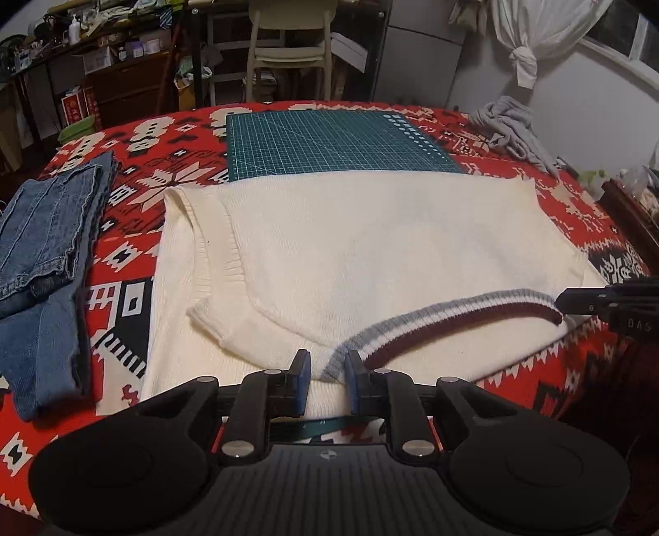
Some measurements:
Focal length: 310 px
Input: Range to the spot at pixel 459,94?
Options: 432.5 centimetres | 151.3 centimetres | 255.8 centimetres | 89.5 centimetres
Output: 151.3 centimetres
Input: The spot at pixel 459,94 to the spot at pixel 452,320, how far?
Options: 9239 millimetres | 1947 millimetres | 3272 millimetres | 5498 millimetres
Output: 1947 millimetres
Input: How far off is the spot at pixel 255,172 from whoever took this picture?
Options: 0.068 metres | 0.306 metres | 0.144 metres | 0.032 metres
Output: 0.306 metres
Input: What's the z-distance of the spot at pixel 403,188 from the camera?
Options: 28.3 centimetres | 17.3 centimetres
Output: 28.3 centimetres
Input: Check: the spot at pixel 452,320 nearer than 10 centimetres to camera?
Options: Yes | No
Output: No
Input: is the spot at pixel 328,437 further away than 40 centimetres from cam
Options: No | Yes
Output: No
